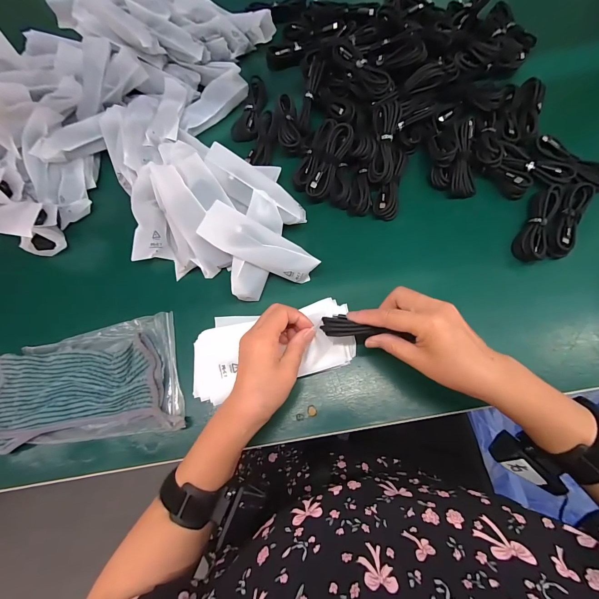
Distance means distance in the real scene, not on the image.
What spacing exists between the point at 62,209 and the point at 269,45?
0.438 m

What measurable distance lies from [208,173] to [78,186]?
0.703 ft

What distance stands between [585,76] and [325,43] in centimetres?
52.6

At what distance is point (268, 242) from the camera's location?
0.401 metres

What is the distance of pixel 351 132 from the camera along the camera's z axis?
0.441 m

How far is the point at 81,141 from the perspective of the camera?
1.516 feet

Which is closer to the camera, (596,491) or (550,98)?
(596,491)

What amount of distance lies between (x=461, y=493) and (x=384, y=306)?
0.575 ft

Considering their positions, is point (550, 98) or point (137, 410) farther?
point (550, 98)

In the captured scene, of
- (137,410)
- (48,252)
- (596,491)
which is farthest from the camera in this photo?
(48,252)

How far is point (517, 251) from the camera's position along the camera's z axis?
41.5cm

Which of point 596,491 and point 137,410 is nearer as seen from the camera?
point 596,491

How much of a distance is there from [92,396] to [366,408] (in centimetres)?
33.5

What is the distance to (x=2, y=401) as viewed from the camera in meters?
0.392

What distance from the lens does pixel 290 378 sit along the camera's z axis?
0.310 metres

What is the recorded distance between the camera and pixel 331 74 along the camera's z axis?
0.498 meters

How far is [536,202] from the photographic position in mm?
422

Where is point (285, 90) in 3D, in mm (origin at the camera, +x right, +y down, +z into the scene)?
(-26, -373, 556)

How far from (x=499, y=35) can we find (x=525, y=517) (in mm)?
631

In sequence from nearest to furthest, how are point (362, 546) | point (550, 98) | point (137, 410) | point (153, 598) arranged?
point (362, 546), point (153, 598), point (137, 410), point (550, 98)

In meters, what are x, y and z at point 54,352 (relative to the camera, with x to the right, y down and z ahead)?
(-0.322, 0.070, 0.409)

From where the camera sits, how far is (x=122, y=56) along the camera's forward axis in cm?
48.5

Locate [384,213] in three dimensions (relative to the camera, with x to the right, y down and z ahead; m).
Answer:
(0.118, -0.119, 0.432)
